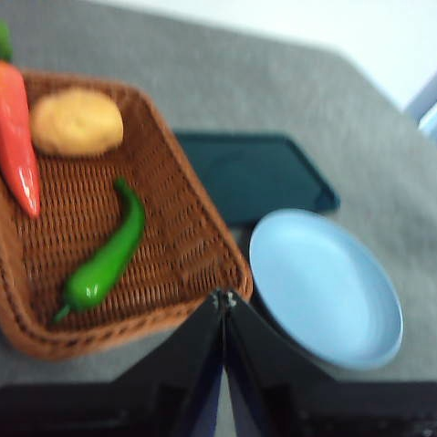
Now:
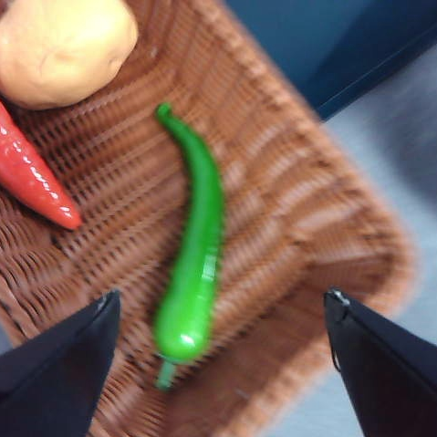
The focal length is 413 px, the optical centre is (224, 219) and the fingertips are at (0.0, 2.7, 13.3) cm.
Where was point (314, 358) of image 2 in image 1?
[177, 314]
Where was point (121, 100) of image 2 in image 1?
[96, 168]
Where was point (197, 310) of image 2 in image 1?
[103, 279]
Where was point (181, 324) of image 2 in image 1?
[89, 280]
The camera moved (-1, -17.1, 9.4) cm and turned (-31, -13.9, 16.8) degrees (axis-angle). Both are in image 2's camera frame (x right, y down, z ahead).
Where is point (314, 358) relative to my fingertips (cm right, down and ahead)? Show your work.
Same point in image 1: (177, 314)
Lens distortion: small
With the camera's turn undone = (177, 314) rotated by (31, 13.9, -16.8) degrees = (275, 81)
Parallax in y = 81 − 358 = -277 px
Pixels from centre = 81 − 219 = -138 px
Depth = (focal length × move down − pixels from centre × move ahead) ÷ parallax = (413 × (-17.1) − (-138) × 9.4) ÷ (-277) = (-7062.3 − (-1297.2)) ÷ (-277) = -5765.1 ÷ (-277) = 20.8 cm
Right of the camera = (x − centre x) × depth ÷ focal length = (314 − 224) × 20.8 ÷ 413 = 4.5 cm
Down from the camera = (y − centre y) × depth ÷ focal length = (358 − 219) × 20.8 ÷ 413 = 7.0 cm
Offset = (right, down, depth) − fingertips = (4.5, 7.0, 20.8) − (0.0, 2.7, 13.3) = (4.5, 4.3, 7.5) cm
Between the fingers? no
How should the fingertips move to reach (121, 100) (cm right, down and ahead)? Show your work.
Same point in image 1: (96, 168)
Lens distortion: small
With the camera's turn undone = (96, 168) rotated by (31, 13.9, -16.8) degrees = (138, -54)
Parallax in y = -54 − 100 = -154 px
Pixels from centre = -54 − 219 = -273 px
Depth = (focal length × move down − pixels from centre × move ahead) ÷ parallax = (413 × (-17.1) − (-273) × 9.4) ÷ (-154) = (-7062.3 − (-2566.2)) ÷ (-154) = -4496.1 ÷ (-154) = 29.2 cm
Right of the camera = (x − centre x) × depth ÷ focal length = (121 − 224) × 29.2 ÷ 413 = -7.3 cm
Down from the camera = (y − centre y) × depth ÷ focal length = (100 − 219) × 29.2 ÷ 413 = -8.4 cm
Offset = (right, down, depth) − fingertips = (-7.3, -8.4, 29.2) − (0.0, 2.7, 13.3) = (-7.3, -11.1, 15.9) cm
Between the fingers? no
